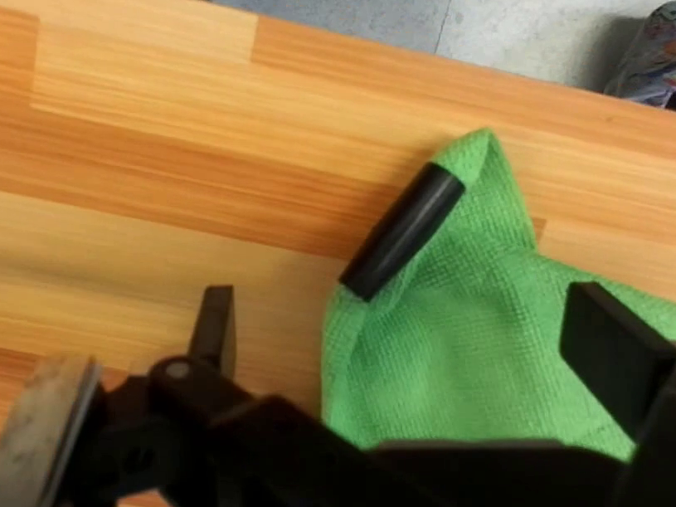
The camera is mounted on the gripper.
The z-distance from the camera to the surface at (x=2, y=104) is 7.8 in.
distance from the surface at (x=2, y=104) to the surface at (x=636, y=110) is roughly 8.6 in
The camera is separated from the surface at (x=118, y=184) by 8.3 in.
The distance from the camera to the surface at (x=493, y=319) comes out to 8.3 in.
